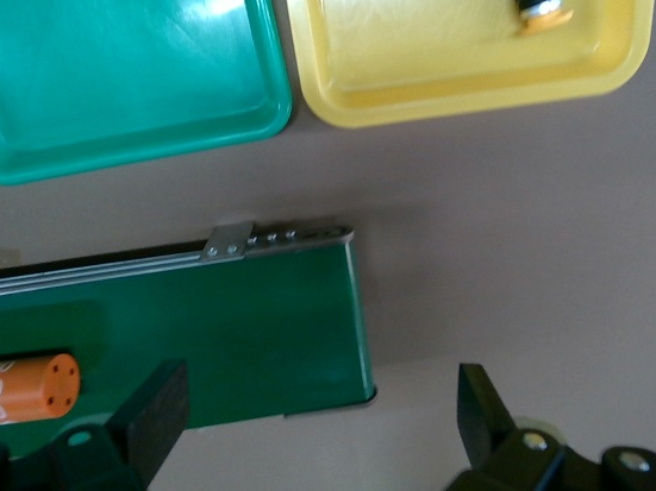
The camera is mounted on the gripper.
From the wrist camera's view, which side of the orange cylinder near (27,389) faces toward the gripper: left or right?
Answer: Right.
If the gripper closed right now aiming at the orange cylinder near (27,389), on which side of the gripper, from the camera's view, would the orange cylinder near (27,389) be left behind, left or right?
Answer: Left.
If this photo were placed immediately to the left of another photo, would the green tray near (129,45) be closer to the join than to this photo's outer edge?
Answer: No.
